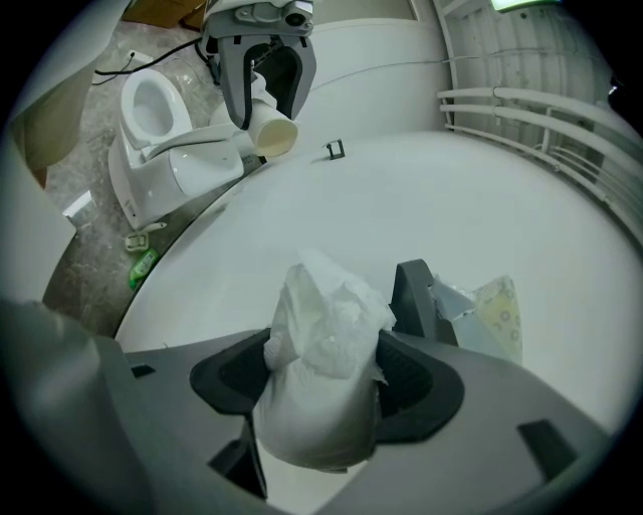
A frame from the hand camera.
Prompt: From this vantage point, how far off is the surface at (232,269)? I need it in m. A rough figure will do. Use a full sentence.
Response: In camera coordinates, the surface at (232,269) has a depth of 0.34 m.

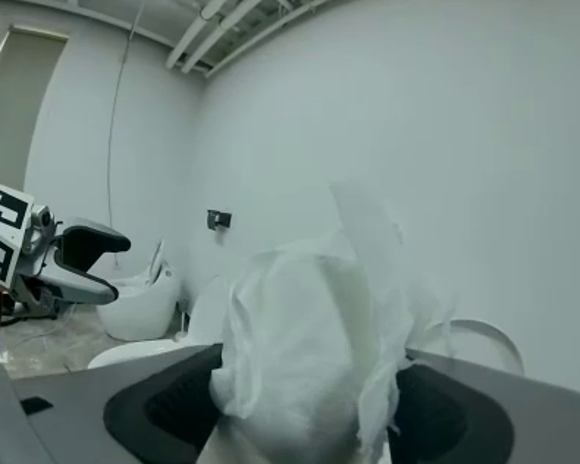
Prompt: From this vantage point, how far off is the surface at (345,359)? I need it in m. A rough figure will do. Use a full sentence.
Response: In camera coordinates, the surface at (345,359) has a depth of 0.07 m.

